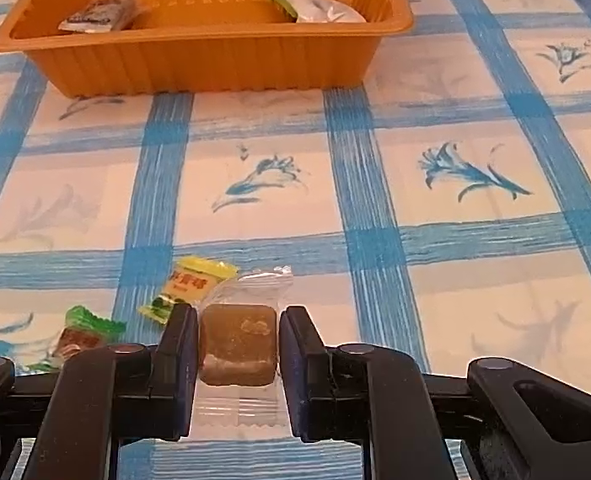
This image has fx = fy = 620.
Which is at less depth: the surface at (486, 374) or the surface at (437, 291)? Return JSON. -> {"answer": "surface at (486, 374)"}
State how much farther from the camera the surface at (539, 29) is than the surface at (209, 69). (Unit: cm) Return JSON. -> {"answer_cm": 6.2}
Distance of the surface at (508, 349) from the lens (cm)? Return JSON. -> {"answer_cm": 26.8}
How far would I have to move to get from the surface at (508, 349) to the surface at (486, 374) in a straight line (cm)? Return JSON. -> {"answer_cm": 19.3}
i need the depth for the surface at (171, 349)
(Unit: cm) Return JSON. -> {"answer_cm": 10.6}
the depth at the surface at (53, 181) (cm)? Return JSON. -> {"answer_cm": 36.2}
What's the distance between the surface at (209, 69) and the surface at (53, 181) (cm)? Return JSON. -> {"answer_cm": 12.3}
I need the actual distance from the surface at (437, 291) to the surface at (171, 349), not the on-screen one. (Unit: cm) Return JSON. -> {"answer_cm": 20.8}
